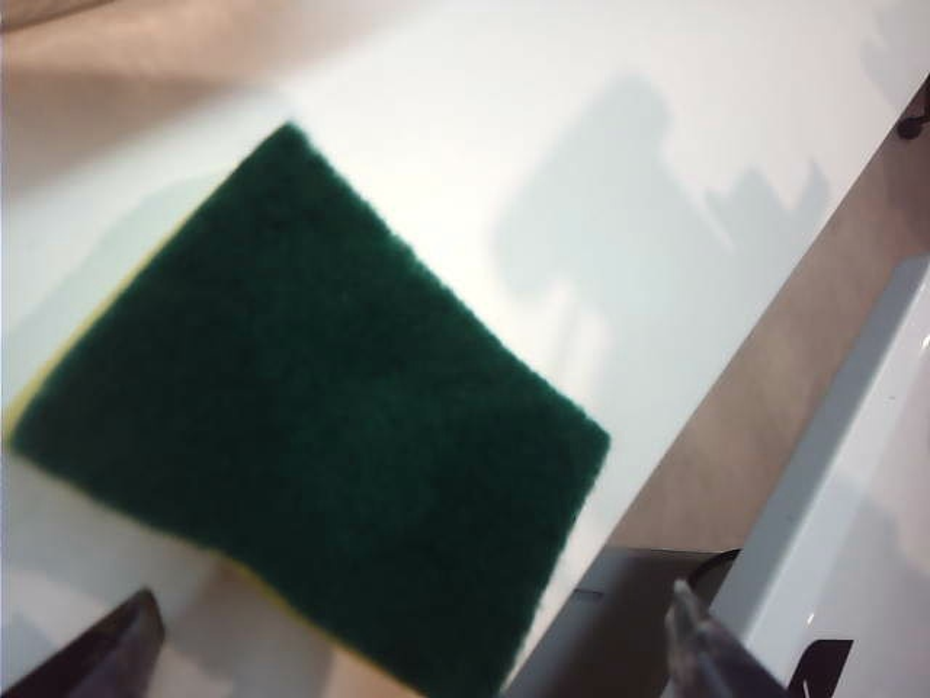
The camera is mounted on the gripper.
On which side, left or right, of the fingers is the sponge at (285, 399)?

left

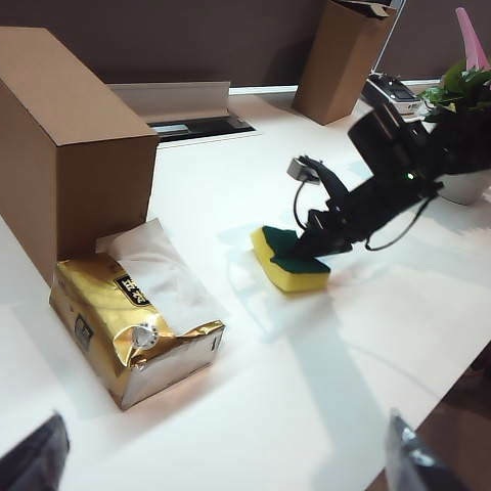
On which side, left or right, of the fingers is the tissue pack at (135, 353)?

left

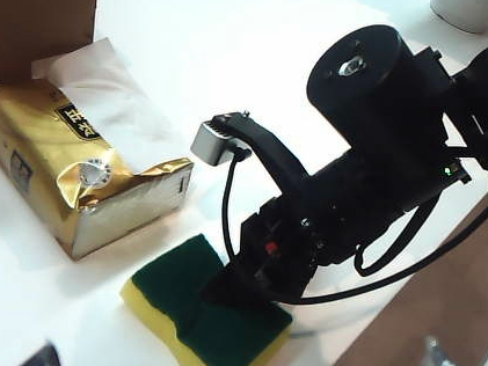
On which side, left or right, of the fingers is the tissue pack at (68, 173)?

left

